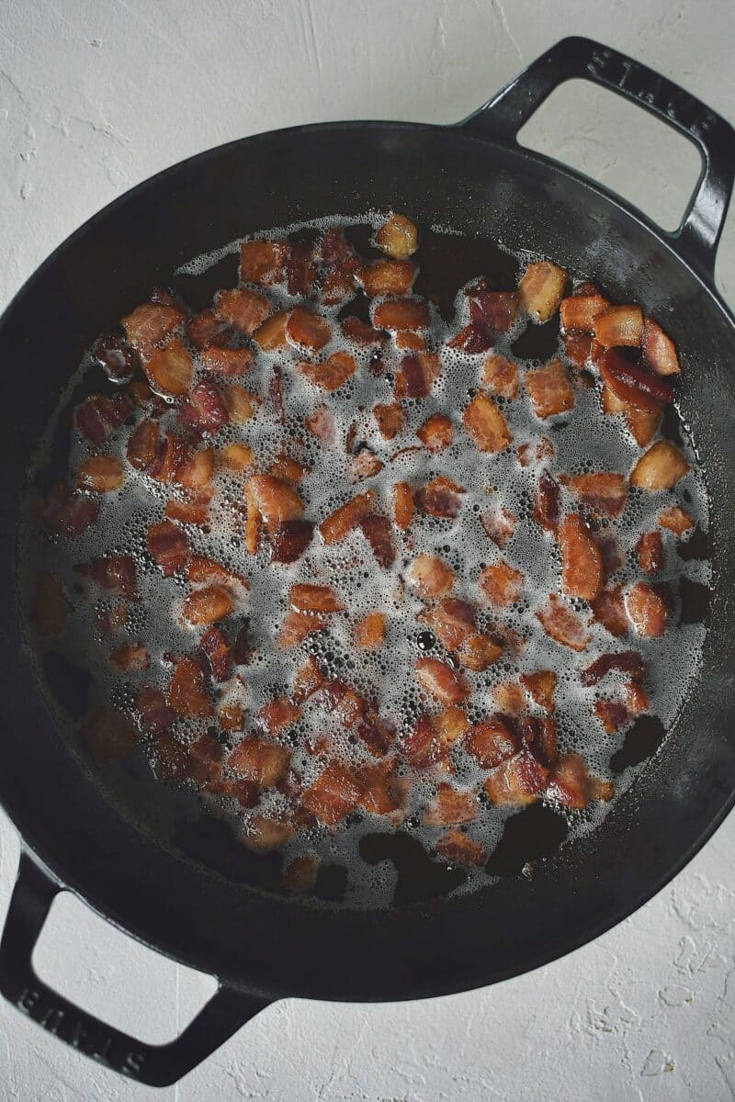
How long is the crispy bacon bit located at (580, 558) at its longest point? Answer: The actual length of the crispy bacon bit located at (580, 558) is close to 33 mm.
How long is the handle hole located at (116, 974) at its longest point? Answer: The actual length of the handle hole located at (116, 974) is close to 64 mm.
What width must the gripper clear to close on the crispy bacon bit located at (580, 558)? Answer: Measured across, the crispy bacon bit located at (580, 558) comes to 15 mm.
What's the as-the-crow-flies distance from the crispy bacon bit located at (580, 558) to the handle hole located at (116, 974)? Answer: The Euclidean distance from the crispy bacon bit located at (580, 558) to the handle hole located at (116, 974) measures 232 mm.
